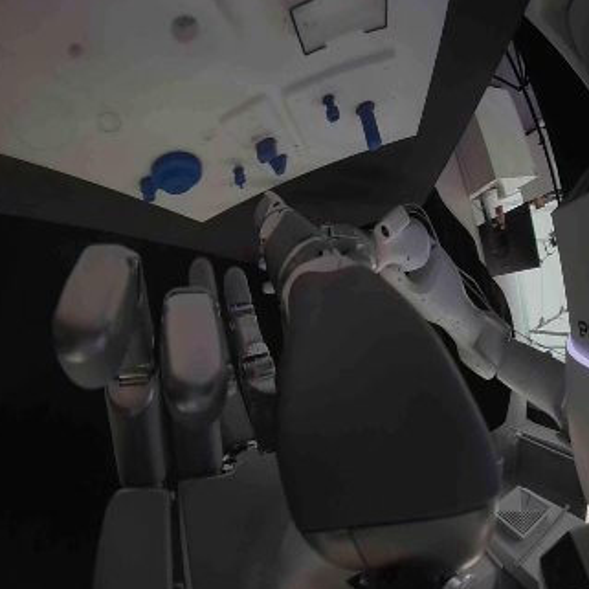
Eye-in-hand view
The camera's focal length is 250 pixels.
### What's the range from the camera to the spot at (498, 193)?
around 52 inches

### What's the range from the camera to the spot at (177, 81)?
around 6 inches

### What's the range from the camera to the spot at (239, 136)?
around 10 inches

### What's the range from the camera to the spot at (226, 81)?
around 7 inches

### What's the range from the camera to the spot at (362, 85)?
around 8 inches

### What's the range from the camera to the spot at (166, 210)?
around 14 inches

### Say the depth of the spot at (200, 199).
around 14 inches

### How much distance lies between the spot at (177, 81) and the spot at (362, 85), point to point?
around 7 inches

